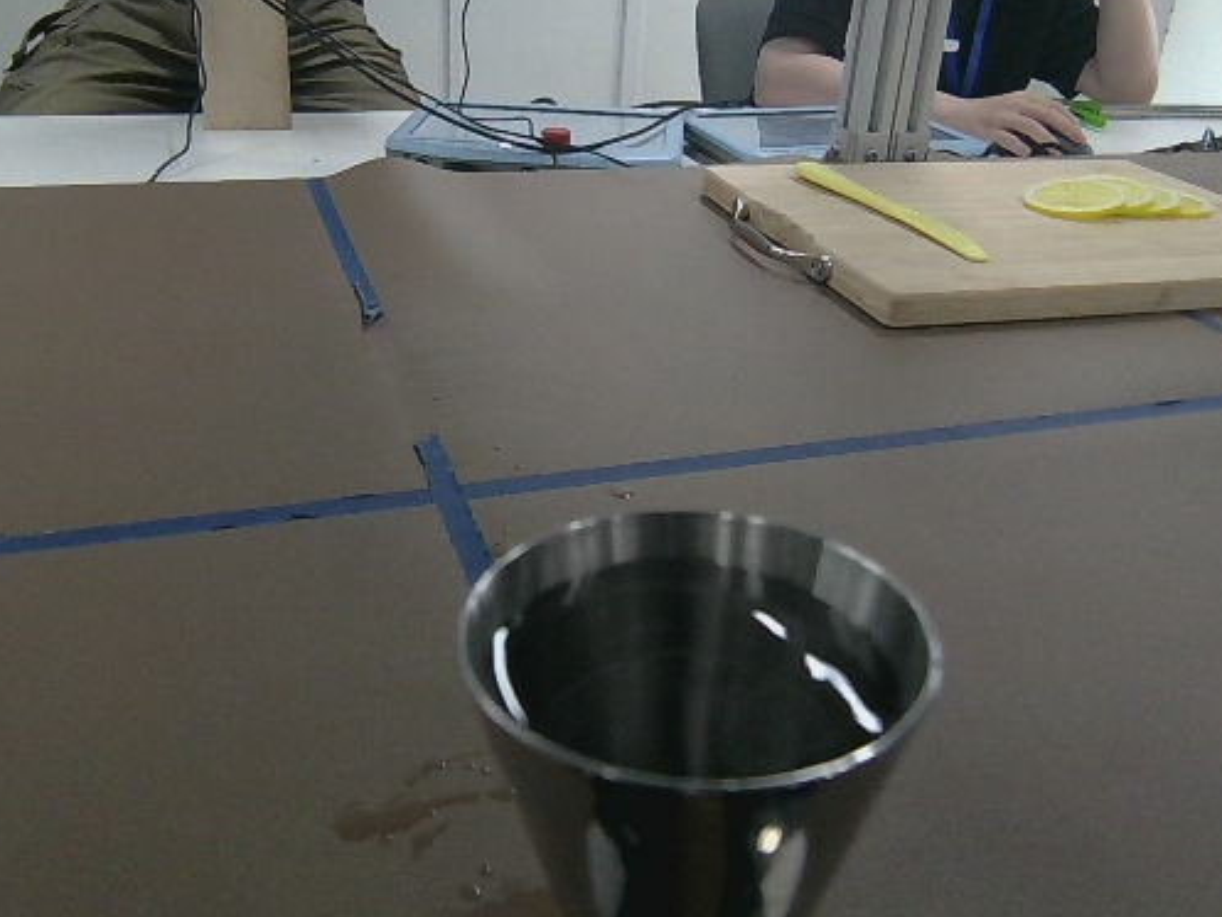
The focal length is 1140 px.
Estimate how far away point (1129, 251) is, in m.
0.608
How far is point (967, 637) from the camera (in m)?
0.322
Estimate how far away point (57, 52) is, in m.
1.403
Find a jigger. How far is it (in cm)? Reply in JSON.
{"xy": [701, 687], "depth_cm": 18.6}
